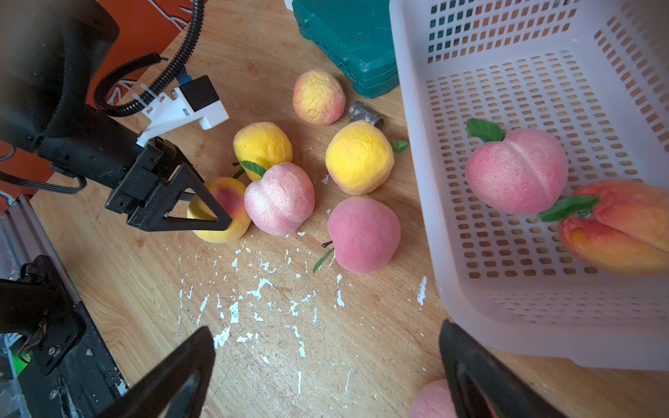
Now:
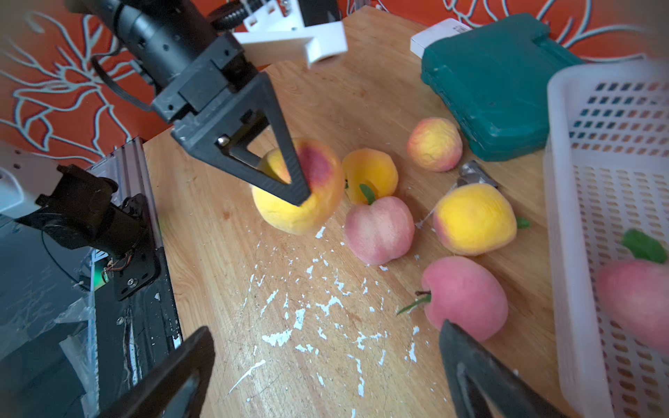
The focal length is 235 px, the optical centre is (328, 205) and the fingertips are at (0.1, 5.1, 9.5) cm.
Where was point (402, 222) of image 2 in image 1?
[292, 184]
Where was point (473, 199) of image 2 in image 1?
[347, 139]
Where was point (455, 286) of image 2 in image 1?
[345, 226]
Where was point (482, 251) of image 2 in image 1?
[373, 184]
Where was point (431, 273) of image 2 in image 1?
[329, 223]
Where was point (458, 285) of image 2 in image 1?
[346, 224]
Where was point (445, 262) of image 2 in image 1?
[337, 208]
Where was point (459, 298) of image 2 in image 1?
[350, 235]
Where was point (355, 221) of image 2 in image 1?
[248, 199]
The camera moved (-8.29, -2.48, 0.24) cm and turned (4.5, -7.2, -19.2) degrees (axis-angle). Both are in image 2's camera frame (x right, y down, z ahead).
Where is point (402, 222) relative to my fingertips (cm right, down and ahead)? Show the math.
In image 1: (292, 184)
Lens distortion: small
Corrected for the turn = (292, 184) rotated by (-4.5, 7.2, 19.2) degrees = (327, 197)
Disparity in x = 327 - 402 = -75 px
Pixels from centre = 327 - 328 = -1 px
Depth = (focal length × move right - pixels from centre × move ahead) / disparity = (235 × (-8.29) - (-1) × 0.24) / (-75) = (-1948.15 - (-0.24)) / (-75) = -1947.91 / (-75) = 26.0 cm
Right of the camera ≈ 8.2 cm
Down from the camera ≈ 1.7 cm
Offset = (right, down, depth) - fingertips = (8.2, 1.7, 26.0) - (0.1, 5.1, 9.5) = (8.1, -3.4, 16.5) cm
If I closed now, would that point be between the fingertips? no
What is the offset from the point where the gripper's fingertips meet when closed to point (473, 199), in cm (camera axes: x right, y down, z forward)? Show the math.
In image 1: (347, 139)
Lens distortion: small
Corrected for the turn = (347, 139) rotated by (-4.5, 7.2, 19.2) degrees = (394, 172)
Disparity in x = 394 - 473 = -79 px
Pixels from centre = 394 - 328 = 66 px
Depth = (focal length × move right - pixels from centre × move ahead) / disparity = (235 × (-8.29) - 66 × 0.24) / (-79) = (-1948.15 - 15.84) / (-79) = -1963.99 / (-79) = 24.9 cm
Right of the camera = (x - centre x) × depth / focal length = (473 - 328) × 24.9 / 235 = 15.4 cm
Down from the camera = (y - centre y) × depth / focal length = (199 - 205) × 24.9 / 235 = -0.6 cm
Offset = (right, down, depth) - fingertips = (15.4, -0.6, 24.9) - (0.1, 5.1, 9.5) = (15.3, -5.7, 15.4) cm
If I closed now, would that point be between the fingertips? no
